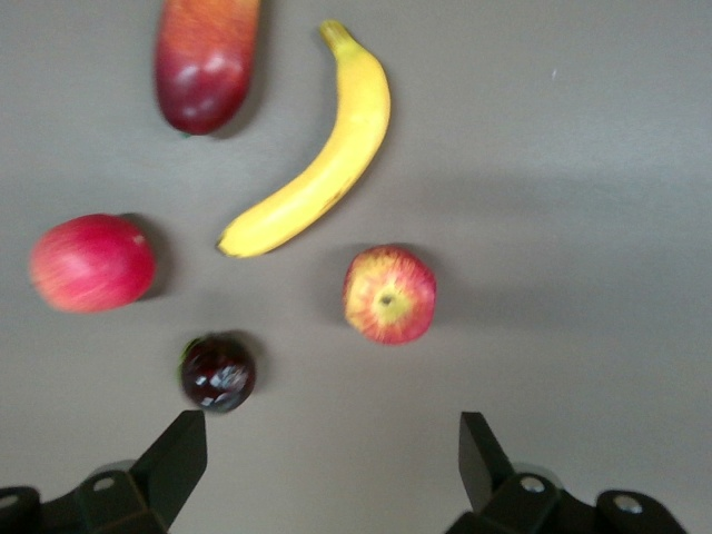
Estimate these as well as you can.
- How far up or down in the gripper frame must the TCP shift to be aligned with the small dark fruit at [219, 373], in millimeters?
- Move 29 millimeters down.
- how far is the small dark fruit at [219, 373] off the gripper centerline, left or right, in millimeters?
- From here, 96 millimeters left.
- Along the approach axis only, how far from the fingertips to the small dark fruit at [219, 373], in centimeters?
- That'd be 16.0 centimeters.
